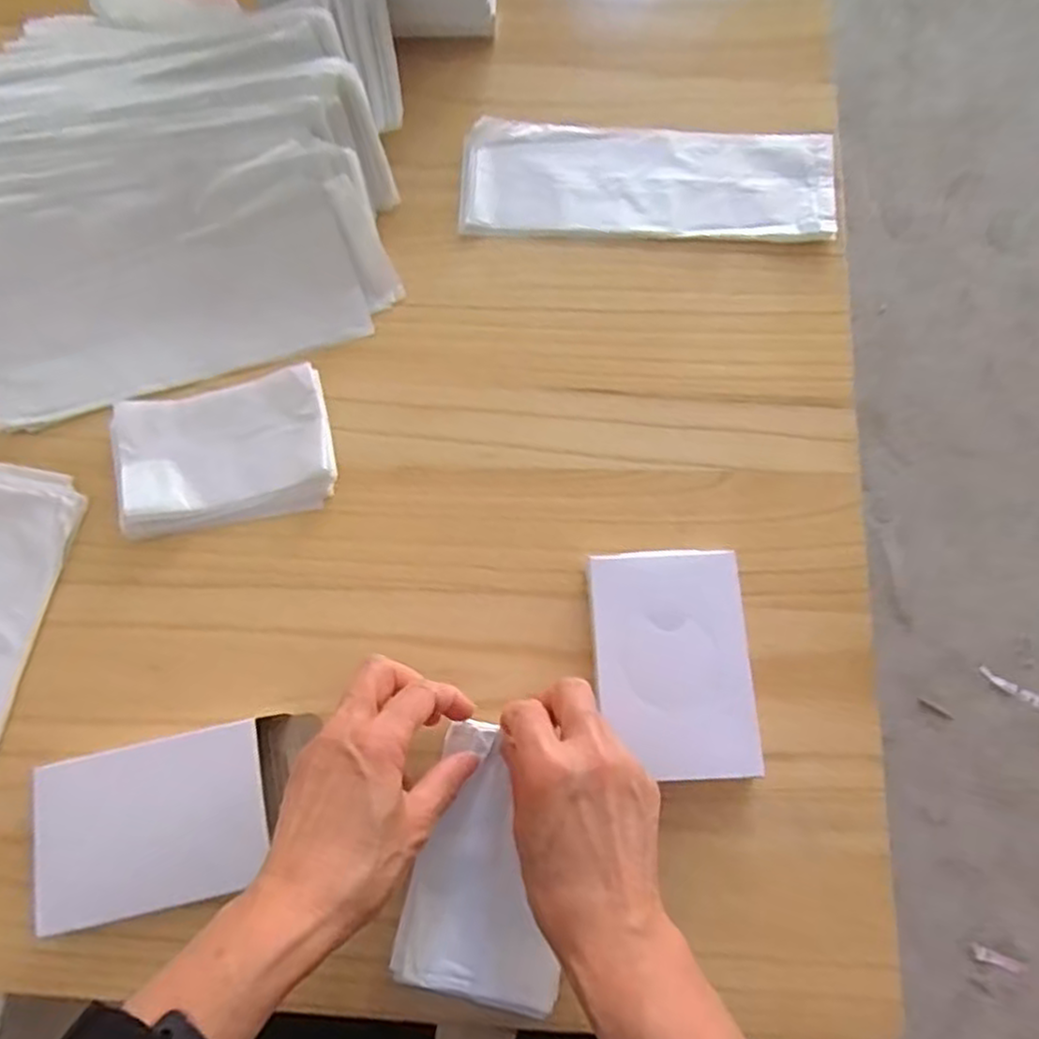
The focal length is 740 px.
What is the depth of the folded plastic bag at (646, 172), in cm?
51.7
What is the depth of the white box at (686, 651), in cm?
42.0
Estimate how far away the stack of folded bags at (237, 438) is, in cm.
45.9
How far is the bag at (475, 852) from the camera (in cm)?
38.7
